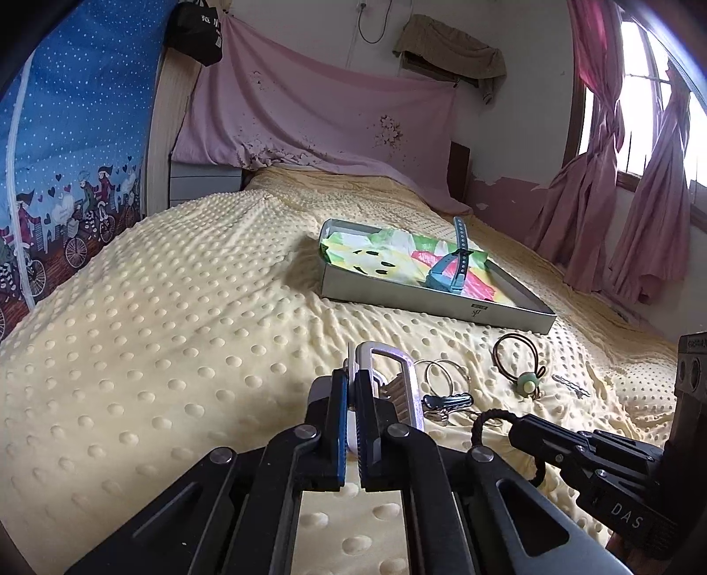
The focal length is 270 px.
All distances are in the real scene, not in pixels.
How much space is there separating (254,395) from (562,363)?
0.342m

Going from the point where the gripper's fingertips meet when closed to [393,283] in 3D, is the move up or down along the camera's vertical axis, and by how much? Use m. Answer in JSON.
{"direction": "up", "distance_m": 0.060}

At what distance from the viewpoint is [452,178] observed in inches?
65.88

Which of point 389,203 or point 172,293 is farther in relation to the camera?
point 389,203

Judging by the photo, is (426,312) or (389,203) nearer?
(426,312)

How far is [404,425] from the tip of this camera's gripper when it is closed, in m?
0.051

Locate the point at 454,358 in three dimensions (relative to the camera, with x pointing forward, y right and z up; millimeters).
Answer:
(236, 97, -46)

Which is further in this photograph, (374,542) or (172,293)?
(172,293)

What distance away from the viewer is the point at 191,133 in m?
1.010

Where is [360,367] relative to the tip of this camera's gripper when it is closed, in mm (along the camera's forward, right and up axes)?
(9, 6, 4)

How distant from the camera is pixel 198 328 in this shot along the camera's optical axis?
184 millimetres

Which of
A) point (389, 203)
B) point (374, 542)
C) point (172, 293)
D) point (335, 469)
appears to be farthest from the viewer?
point (389, 203)

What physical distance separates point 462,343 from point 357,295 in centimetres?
11.7

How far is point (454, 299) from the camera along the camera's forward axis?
0.280 metres

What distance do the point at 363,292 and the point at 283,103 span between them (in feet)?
5.113

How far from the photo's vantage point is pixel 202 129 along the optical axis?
1.024m

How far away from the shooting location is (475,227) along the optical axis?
1.366m

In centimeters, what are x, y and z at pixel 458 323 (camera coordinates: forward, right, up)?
(29.0, 12.3, -1.7)

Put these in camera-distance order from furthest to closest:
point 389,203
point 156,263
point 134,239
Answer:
point 389,203, point 134,239, point 156,263

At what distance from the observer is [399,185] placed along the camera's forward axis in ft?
4.170

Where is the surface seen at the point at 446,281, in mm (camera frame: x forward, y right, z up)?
(351, 132, 37)

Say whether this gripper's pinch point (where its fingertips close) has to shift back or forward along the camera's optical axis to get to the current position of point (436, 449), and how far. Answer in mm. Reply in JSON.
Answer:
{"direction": "back", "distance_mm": 60}

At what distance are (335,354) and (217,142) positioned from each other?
1372 mm

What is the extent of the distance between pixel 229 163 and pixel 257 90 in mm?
558

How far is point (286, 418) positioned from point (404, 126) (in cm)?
186.7

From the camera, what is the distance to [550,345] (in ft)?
0.945

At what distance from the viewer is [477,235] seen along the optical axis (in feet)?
3.918
